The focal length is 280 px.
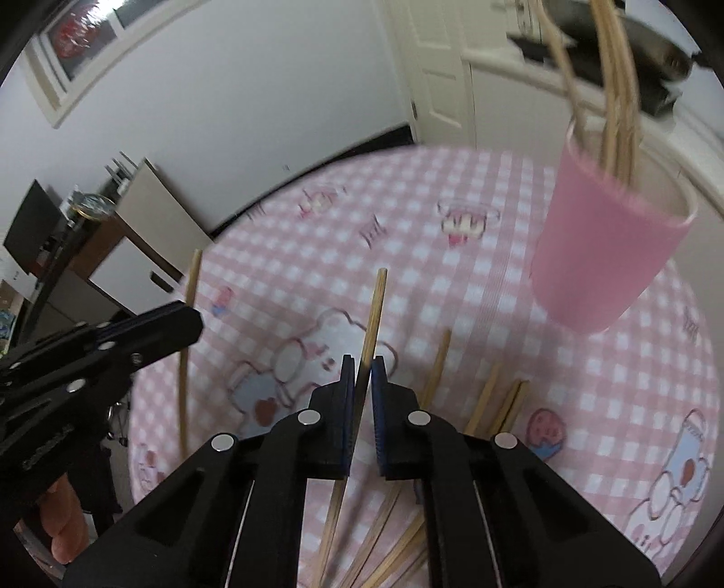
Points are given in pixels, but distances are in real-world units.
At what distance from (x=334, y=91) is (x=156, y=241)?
110.0 cm

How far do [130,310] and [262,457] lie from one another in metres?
1.17

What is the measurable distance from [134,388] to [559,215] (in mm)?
387

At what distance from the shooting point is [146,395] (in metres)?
0.21

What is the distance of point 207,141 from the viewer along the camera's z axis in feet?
3.51

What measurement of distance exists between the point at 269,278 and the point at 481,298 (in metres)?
0.17

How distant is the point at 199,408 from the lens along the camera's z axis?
0.19 metres

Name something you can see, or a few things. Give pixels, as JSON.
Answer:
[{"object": "pink cup", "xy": [602, 253]}]

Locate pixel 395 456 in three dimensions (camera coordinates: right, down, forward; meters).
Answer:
(0.010, 0.044, 0.068)

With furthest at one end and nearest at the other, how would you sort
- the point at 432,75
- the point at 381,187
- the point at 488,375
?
the point at 432,75
the point at 381,187
the point at 488,375

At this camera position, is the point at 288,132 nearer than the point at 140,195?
No

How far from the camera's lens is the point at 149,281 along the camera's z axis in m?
0.80

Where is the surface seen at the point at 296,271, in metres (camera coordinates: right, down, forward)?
(-0.054, -0.020, 0.232)

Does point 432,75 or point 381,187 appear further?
point 432,75

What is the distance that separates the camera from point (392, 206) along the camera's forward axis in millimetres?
243

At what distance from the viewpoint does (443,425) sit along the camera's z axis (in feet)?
0.25

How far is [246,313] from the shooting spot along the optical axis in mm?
224

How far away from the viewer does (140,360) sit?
0.08 meters
